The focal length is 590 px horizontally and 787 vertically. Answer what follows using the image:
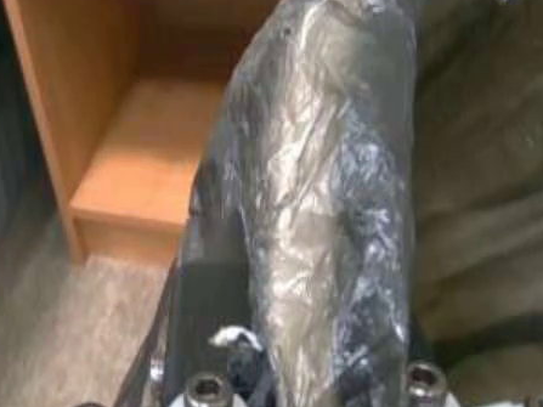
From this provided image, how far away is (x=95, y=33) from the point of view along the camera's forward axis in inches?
25.99

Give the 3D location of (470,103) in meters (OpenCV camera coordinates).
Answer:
(0.066, -0.025, 0.211)

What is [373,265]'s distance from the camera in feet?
0.373

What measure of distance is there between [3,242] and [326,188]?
66.6 centimetres

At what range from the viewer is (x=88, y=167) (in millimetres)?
672

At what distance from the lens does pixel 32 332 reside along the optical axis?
620mm

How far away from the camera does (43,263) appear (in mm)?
677

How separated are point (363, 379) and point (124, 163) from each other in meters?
0.605

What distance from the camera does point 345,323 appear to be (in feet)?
0.361

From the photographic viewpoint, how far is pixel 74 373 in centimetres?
59.2

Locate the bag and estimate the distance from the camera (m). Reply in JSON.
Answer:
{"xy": [343, 213], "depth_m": 0.117}

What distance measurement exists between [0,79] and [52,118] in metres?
0.116

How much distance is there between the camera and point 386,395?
10.6 centimetres

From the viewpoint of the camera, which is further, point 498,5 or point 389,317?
point 498,5

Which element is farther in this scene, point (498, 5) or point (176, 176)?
point (176, 176)

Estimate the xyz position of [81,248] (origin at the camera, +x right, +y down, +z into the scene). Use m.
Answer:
(-0.220, 0.039, 0.669)

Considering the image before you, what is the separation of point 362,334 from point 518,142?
133mm
